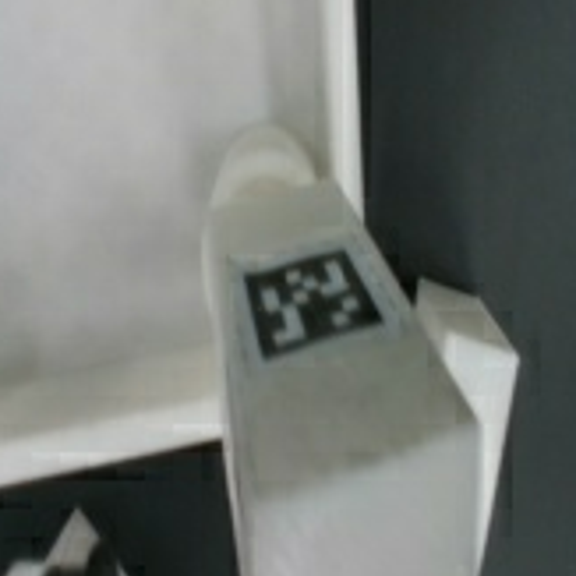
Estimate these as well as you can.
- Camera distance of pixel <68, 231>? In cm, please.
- 16.7 centimetres
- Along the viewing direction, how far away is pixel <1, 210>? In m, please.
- 0.165 metres
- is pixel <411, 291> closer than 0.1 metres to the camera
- no
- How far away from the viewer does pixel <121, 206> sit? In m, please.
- 0.166 metres
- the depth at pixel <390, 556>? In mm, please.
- 71 millimetres
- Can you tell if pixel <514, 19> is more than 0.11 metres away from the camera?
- yes
